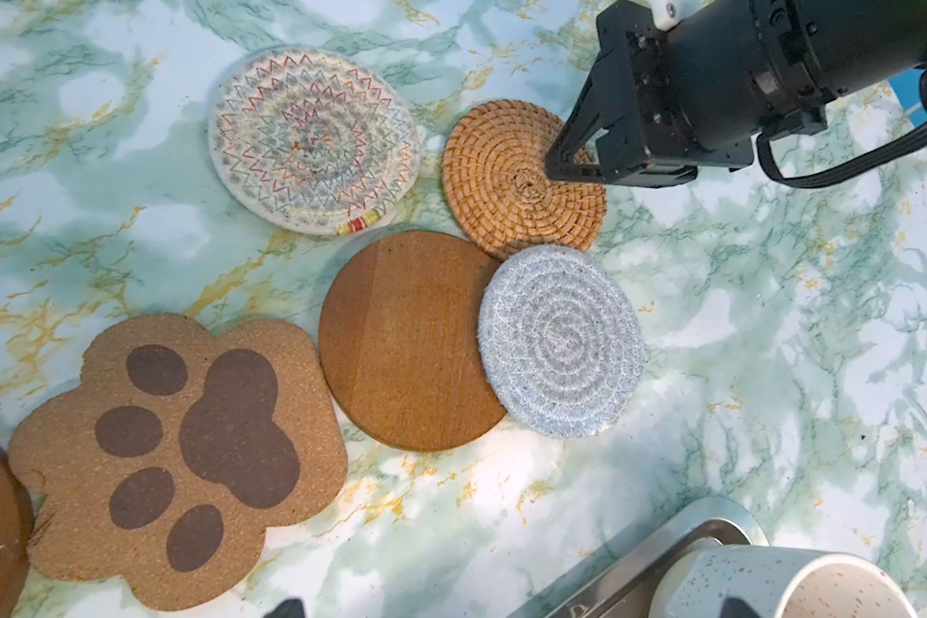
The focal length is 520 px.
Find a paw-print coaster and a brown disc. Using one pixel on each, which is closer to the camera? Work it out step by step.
Paw-print coaster: at (193, 448), depth ~ 22.8 cm
Brown disc: at (401, 360), depth ~ 26.5 cm
Comparison: 22.8 < 26.5
Closer to the camera: paw-print coaster
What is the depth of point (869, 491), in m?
0.356
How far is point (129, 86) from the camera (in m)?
0.265
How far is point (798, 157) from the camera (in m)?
0.422
